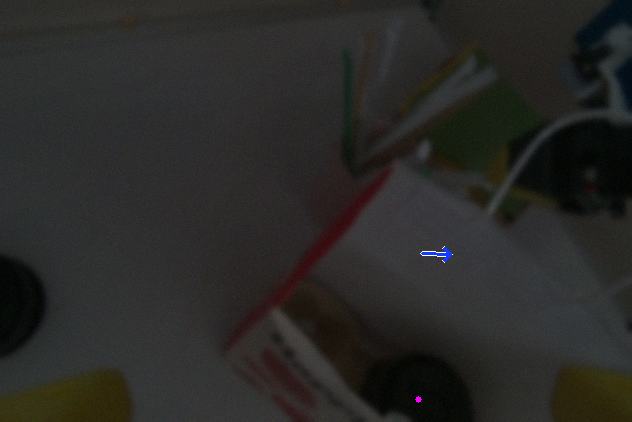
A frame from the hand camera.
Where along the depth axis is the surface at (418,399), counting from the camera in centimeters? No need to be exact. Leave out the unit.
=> 33
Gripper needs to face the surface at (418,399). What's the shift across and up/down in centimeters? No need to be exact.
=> 6 to the right, 19 down
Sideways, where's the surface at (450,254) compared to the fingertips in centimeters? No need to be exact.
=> 8 to the right
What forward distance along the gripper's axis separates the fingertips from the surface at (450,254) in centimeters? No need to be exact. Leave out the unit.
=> 18
